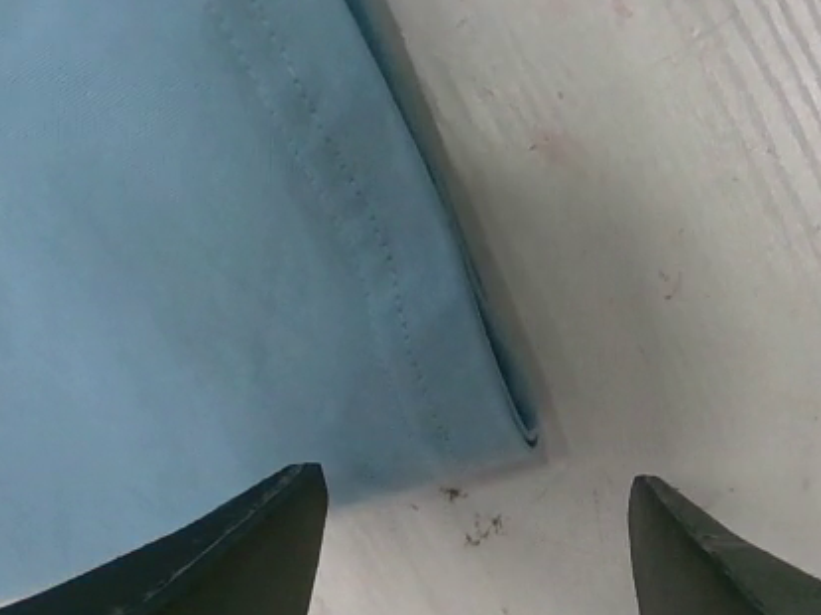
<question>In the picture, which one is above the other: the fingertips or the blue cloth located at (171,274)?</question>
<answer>the blue cloth located at (171,274)</answer>
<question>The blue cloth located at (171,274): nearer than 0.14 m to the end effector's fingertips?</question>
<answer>yes</answer>
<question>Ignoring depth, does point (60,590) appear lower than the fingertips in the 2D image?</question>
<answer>yes</answer>
